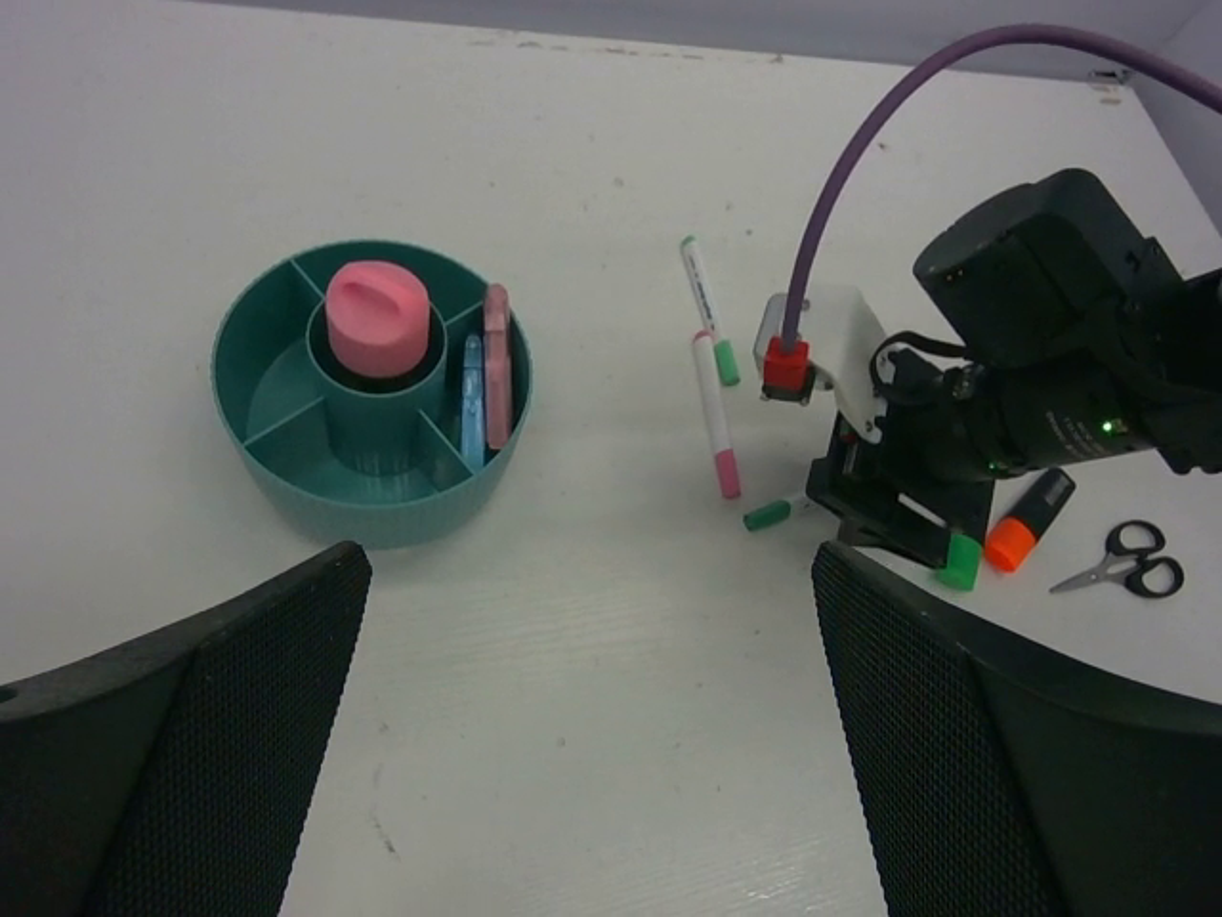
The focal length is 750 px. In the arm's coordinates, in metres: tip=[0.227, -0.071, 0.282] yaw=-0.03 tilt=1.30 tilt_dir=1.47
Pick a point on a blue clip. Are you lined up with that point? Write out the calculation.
Blue clip: at (472, 396)
Going straight down, the gripper lands at: (479, 734)
Offset right in the picture ≈ -0.022 m
Offset up in the picture ≈ 0.153 m
Picture right, in the arm's axes = (cos(yaw), sin(yaw)) = (cos(-0.03), sin(-0.03)) = (1.000, -0.030)
Picture up, in the arm's axes = (-sin(yaw), cos(yaw)) = (0.030, 1.000)
Move = offset right × picture right + offset up × picture up = -0.022 × (1.000, -0.030) + 0.153 × (0.030, 1.000) = (-0.017, 0.154) m
Target = tip + move = (0.227, -0.071) + (-0.017, 0.154) = (0.210, 0.083) m
Distance to move = √((-0.017)² + 0.154²) = 0.155 m
Lined up (within 0.02 m)? 0.155 ≥ 0.02, so no
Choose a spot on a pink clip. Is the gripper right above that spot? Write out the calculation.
Pink clip: at (497, 362)
Going straight down, the gripper lands at: (479, 734)
Offset right in the picture ≈ -0.011 m (measured parallel to the ground, though from here the point appears right of the landing spot)
Offset up in the picture ≈ 0.167 m
Picture right, in the arm's axes = (cos(yaw), sin(yaw)) = (cos(-0.03), sin(-0.03)) = (1.000, -0.030)
Picture up, in the arm's axes = (-sin(yaw), cos(yaw)) = (0.030, 1.000)
Move = offset right × picture right + offset up × picture up = -0.011 × (1.000, -0.030) + 0.167 × (0.030, 1.000) = (-0.006, 0.167) m
Target = tip + move = (0.227, -0.071) + (-0.006, 0.167) = (0.221, 0.096) m
Distance to move = √((-0.006)² + 0.167²) = 0.167 m
Lined up (within 0.02 m)? 0.167 ≥ 0.02, so no
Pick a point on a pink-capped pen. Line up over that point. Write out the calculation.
Pink-capped pen: at (720, 438)
Going straight down, the gripper lands at: (479, 734)
Offset right in the picture ≈ 0.142 m
Offset up in the picture ≈ 0.187 m
Picture right, in the arm's axes = (cos(yaw), sin(yaw)) = (cos(-0.03), sin(-0.03)) = (1.000, -0.030)
Picture up, in the arm's axes = (-sin(yaw), cos(yaw)) = (0.030, 1.000)
Move = offset right × picture right + offset up × picture up = 0.142 × (1.000, -0.030) + 0.187 × (0.030, 1.000) = (0.148, 0.183) m
Target = tip + move = (0.227, -0.071) + (0.148, 0.183) = (0.375, 0.112) m
Distance to move = √(0.148² + 0.183²) = 0.235 m
Lined up already (within 0.02 m)? 0.235 ≥ 0.02, so no
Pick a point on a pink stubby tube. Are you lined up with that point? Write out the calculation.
Pink stubby tube: at (377, 321)
Going straight down, the gripper lands at: (479, 734)
Offset right in the picture ≈ -0.063 m
Offset up in the picture ≈ 0.141 m
Picture right, in the arm's axes = (cos(yaw), sin(yaw)) = (cos(-0.03), sin(-0.03)) = (1.000, -0.030)
Picture up, in the arm's axes = (-sin(yaw), cos(yaw)) = (0.030, 1.000)
Move = offset right × picture right + offset up × picture up = -0.063 × (1.000, -0.030) + 0.141 × (0.030, 1.000) = (-0.059, 0.143) m
Target = tip + move = (0.227, -0.071) + (-0.059, 0.143) = (0.168, 0.072) m
Distance to move = √((-0.059)² + 0.143²) = 0.155 m
Lined up (within 0.02 m)? 0.155 ≥ 0.02, so no
